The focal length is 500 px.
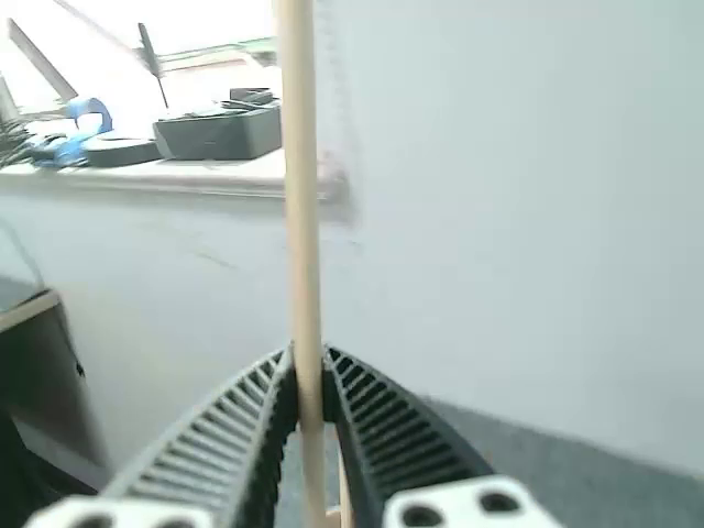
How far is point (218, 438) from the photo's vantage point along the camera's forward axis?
0.300ft

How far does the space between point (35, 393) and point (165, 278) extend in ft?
2.538

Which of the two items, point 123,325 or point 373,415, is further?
point 123,325

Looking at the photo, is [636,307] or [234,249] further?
[234,249]

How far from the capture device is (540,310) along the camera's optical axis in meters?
0.484

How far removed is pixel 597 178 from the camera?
412 mm

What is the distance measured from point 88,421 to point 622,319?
1174mm

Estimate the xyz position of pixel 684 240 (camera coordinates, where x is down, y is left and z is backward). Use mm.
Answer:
(-21, -269, -400)

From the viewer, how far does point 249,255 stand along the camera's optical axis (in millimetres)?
648

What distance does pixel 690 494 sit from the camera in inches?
16.80

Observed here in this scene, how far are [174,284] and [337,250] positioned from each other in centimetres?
31.7

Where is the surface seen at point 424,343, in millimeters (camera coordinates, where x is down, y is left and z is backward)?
(89, -85, -573)

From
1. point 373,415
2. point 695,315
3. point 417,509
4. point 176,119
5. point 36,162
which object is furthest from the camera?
point 36,162

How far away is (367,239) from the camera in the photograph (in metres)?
0.550

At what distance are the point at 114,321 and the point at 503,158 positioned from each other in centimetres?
76.4

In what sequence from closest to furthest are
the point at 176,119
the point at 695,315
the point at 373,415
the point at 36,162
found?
the point at 373,415, the point at 695,315, the point at 176,119, the point at 36,162

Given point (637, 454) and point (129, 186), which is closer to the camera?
point (637, 454)

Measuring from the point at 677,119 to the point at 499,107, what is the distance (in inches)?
5.13

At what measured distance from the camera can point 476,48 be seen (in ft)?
1.359

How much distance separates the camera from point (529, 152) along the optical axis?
0.427 metres

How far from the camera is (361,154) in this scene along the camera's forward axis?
1.675ft

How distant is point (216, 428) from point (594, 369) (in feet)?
1.554

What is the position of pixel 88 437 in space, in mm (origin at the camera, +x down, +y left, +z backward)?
(416, 639, -1216)
